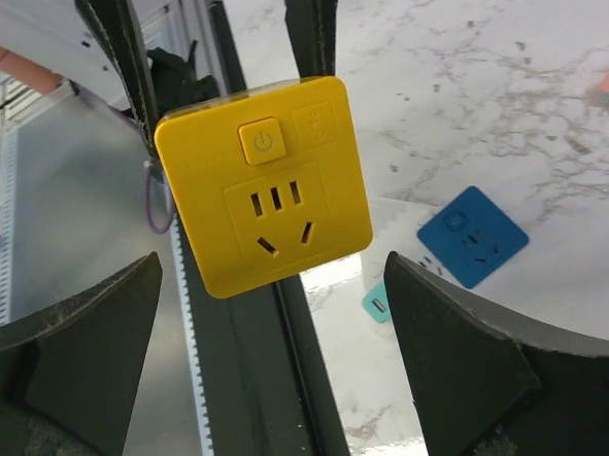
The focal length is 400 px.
the yellow plug near <262, 162> along-axis distance ahead of gripper (meters): 0.007
